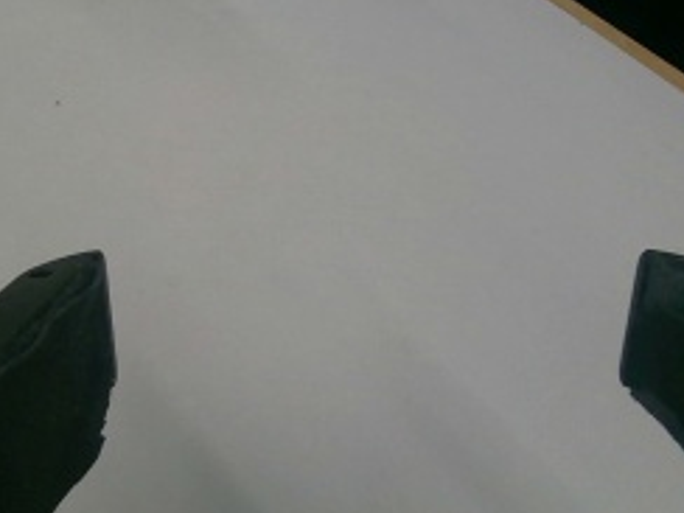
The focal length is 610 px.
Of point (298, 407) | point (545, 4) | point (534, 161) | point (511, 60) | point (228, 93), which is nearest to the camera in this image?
point (298, 407)

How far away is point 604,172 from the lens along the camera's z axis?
292mm

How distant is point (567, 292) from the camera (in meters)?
0.225

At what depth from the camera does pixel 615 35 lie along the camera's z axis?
0.474 m

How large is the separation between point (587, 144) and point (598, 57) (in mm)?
113

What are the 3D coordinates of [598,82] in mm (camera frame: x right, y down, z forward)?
(149, -101, 358)

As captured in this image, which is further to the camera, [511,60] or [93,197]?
[511,60]

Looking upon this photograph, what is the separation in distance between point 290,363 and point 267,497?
0.037 m

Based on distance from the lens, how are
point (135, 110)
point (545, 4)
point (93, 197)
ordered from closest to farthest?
point (93, 197), point (135, 110), point (545, 4)

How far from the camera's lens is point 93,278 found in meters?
0.083

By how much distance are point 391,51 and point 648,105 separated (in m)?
0.163

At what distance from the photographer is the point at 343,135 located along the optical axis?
9.58 inches

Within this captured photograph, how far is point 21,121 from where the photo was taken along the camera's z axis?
19.2cm

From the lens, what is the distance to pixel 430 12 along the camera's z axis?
1.153 feet

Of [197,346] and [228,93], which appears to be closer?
[197,346]

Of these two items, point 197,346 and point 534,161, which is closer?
point 197,346

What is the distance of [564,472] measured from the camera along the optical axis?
173 millimetres

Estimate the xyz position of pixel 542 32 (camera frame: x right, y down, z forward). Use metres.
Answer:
(0.126, -0.141, 0.385)

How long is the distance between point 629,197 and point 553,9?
0.195 metres

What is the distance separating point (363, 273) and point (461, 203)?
0.207 feet

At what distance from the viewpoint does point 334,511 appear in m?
0.144

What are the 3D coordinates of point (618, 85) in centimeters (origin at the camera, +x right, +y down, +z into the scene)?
(16.3, -10.1, 36.5)

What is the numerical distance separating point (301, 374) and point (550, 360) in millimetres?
85
